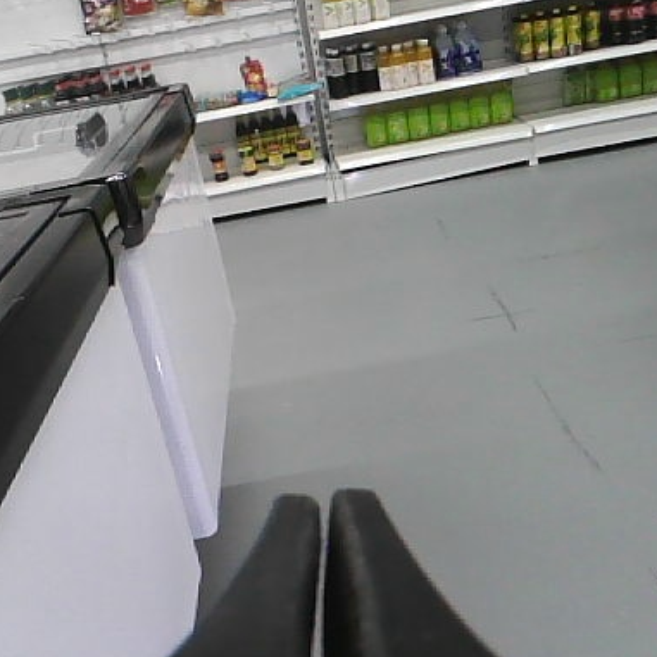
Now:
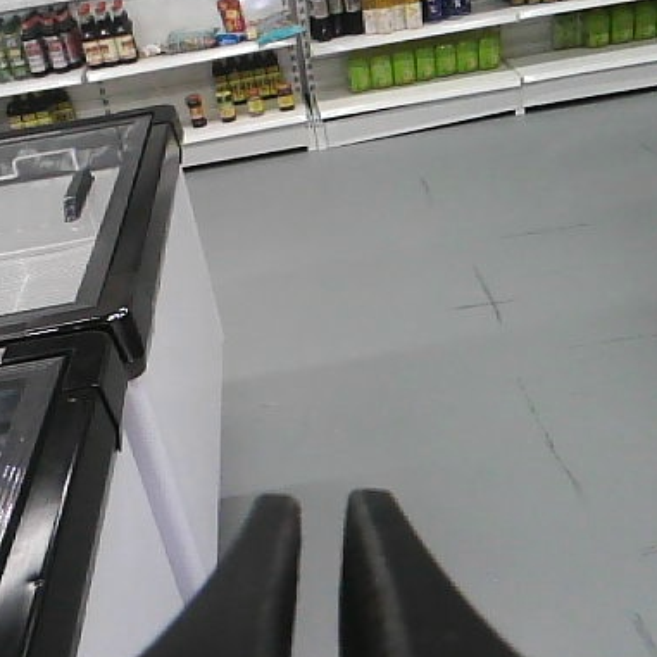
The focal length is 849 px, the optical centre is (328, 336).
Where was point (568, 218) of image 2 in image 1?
[581, 243]
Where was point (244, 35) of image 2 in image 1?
[265, 94]
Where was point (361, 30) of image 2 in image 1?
[376, 87]
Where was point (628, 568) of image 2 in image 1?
[648, 530]
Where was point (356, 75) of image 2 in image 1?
[372, 130]
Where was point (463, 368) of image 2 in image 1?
[477, 368]
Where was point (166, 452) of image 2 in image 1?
[164, 338]
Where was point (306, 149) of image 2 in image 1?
[325, 200]
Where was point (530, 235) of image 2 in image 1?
[544, 258]
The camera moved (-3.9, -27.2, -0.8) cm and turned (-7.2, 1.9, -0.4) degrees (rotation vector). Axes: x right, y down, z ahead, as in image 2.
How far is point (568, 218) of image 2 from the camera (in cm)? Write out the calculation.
Match in image 1: (581, 243)
Lens distortion: small
With the camera's turn undone = (581, 243) rotated by (7.2, -1.9, 0.4) degrees = (557, 136)
Disparity in y = 136 - 218 = -82 px
Pixels from centre = 136 - 336 = -200 px
Depth = (focal length · move down - pixels from centre · move ahead) / disparity = (849 · (-27.2) - (-200) · (-0.8)) / (-82) = (-23092.8 - 160) / (-82) = -23252.8 / (-82) = 283.6 cm
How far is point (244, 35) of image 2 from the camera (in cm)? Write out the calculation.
Match in image 1: (265, 94)
Lens distortion: small
With the camera's turn undone = (265, 94) rotated by (7.2, -1.9, 0.4) degrees = (235, -28)
Disparity in y = -28 - 35 = -63 px
Pixels from centre = -28 - 336 = -364 px
Depth = (focal length · move down - pixels from centre · move ahead) / disparity = (849 · (-27.2) - (-364) · (-0.8)) / (-63) = (-23092.8 - 291.2) / (-63) = -23384 / (-63) = 371.2 cm
